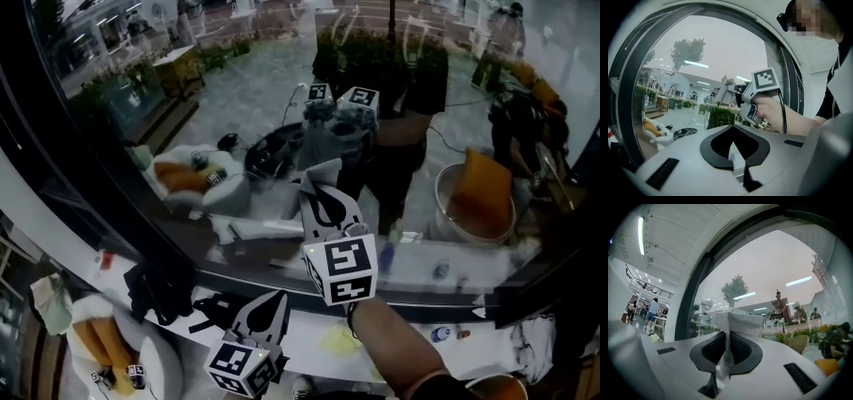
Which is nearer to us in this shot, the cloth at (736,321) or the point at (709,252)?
Looks like the cloth at (736,321).
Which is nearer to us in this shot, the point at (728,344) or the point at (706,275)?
Looks like the point at (728,344).
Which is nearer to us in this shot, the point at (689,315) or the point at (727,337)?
Looks like the point at (727,337).
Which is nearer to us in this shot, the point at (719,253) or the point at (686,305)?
Looks like the point at (686,305).
